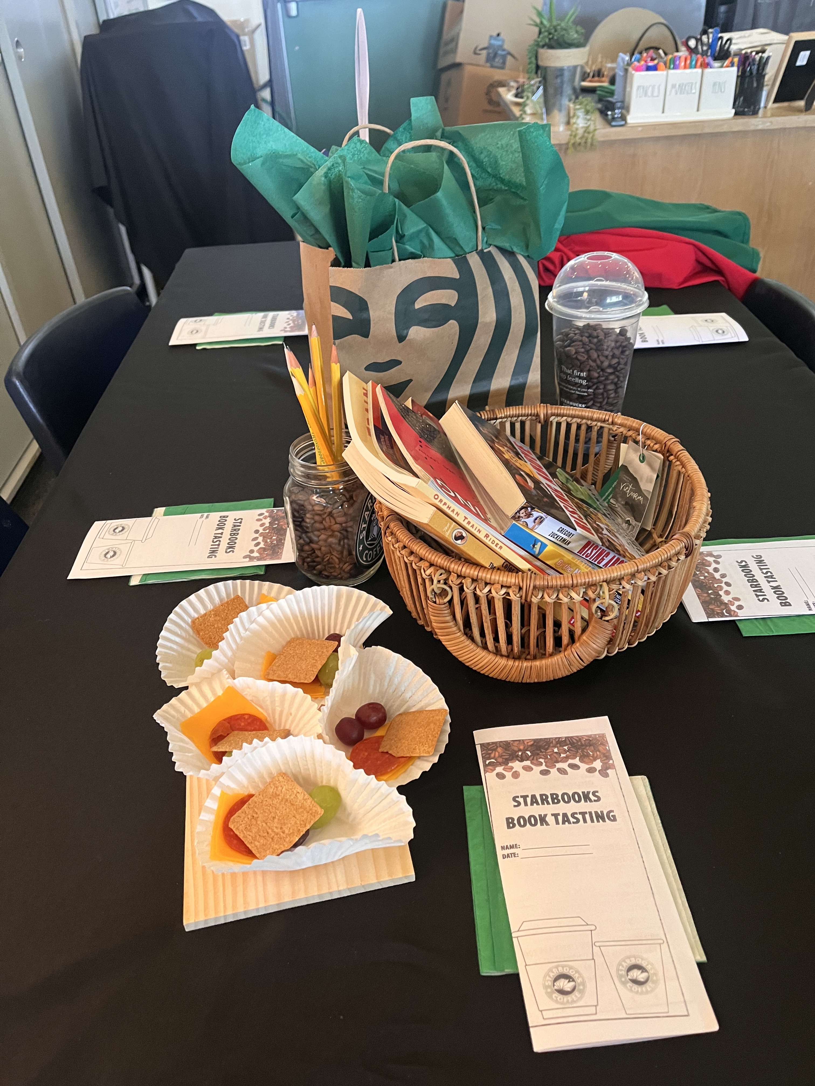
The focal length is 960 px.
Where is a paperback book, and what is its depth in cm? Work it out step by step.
Location: (535, 494)
Opposite edges: (441, 423), (622, 561)
Span in the image = √((622 − 441)² + (561 − 423)²) = 228 px
True span ≈ 20.4 cm
Distance = focal length × true span ÷ span in the image = 960 × 20.4 ÷ 228 = 85.9 cm
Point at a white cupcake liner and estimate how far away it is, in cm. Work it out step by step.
Location: (311, 770)
Opposite edges: (209, 796), (411, 813)
Span in the image = √((411 − 209)² + (813 − 796)²) = 203 px
True span ≈ 15.4 cm
Distance = focal length × true span ÷ span in the image = 960 × 15.4 ÷ 203 = 72.8 cm
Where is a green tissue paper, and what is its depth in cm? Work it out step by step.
Location: (414, 189)
Opposite edges: (235, 163), (567, 195)
Span in the image = √((567 − 235)² + (195 − 163)²) = 334 px
True span ≈ 34.1 cm
Distance = focal length × true span ÷ span in the image = 960 × 34.1 ÷ 334 = 98.0 cm
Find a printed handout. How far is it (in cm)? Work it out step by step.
Location: (184, 543)
Opposite edges: (77, 556), (288, 534)
Span in the image = √((288 − 77)² + (556 − 534)²) = 212 px
True span ≈ 23.0 cm
Distance = focal length × true span ÷ span in the image = 960 × 23.0 ÷ 212 = 104.2 cm
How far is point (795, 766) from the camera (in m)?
0.781
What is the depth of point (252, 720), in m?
0.790
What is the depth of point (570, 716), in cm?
82.5
